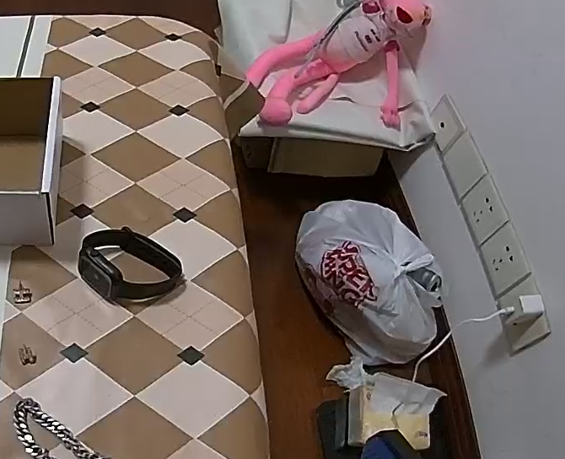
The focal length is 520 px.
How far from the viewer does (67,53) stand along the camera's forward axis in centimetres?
49.4

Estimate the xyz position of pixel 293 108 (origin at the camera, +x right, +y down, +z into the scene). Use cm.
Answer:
(2.5, -21.1, 90.1)

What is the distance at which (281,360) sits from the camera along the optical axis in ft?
2.832

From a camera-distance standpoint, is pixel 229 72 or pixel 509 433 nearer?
pixel 229 72

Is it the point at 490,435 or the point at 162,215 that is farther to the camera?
the point at 490,435

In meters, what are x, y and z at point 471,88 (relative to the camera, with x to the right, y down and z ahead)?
(0.331, -0.239, 0.823)

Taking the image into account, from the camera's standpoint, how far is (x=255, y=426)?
1.151 feet

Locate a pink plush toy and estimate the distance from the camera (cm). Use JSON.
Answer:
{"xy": [341, 50], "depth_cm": 95.8}

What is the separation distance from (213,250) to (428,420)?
0.571 m

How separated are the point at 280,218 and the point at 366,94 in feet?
0.984

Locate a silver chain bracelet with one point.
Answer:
(59, 442)

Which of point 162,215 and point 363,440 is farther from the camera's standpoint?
point 363,440

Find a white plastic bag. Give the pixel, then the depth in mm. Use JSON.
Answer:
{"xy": [367, 282], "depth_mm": 781}

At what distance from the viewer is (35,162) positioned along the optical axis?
40.7 centimetres

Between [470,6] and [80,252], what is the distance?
0.762 m

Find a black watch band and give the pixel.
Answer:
[128, 265]

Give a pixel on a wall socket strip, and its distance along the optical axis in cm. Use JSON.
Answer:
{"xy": [489, 227], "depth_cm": 81.1}

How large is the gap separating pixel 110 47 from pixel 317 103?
48.5 cm

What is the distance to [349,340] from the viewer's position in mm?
896

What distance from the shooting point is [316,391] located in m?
0.852

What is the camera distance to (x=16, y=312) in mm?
337

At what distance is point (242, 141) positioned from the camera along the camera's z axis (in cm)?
95.9
